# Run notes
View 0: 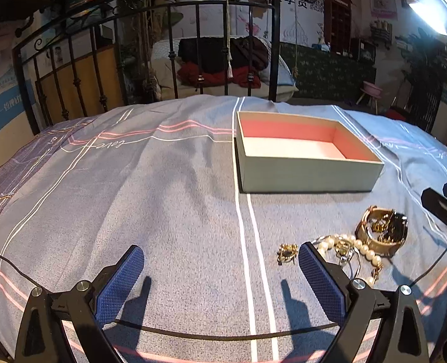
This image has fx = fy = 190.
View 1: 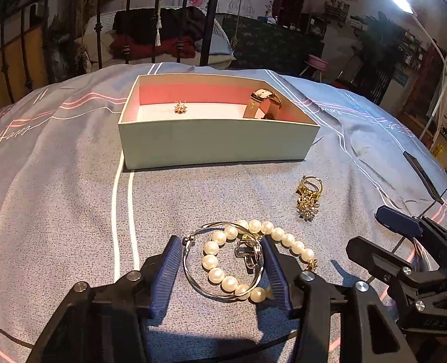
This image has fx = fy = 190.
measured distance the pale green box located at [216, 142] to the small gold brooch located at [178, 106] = 12 cm
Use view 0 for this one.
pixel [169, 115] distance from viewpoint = 41 cm
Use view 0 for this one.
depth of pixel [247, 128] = 33 cm
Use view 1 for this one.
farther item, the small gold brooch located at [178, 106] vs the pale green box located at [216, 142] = The small gold brooch
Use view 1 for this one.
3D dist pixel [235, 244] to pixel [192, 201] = 5 cm
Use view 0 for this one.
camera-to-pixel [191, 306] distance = 12 cm
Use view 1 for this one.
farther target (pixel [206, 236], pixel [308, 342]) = Pixel [206, 236]
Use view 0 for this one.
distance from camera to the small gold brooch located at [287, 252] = 15 cm
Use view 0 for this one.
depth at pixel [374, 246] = 14 cm
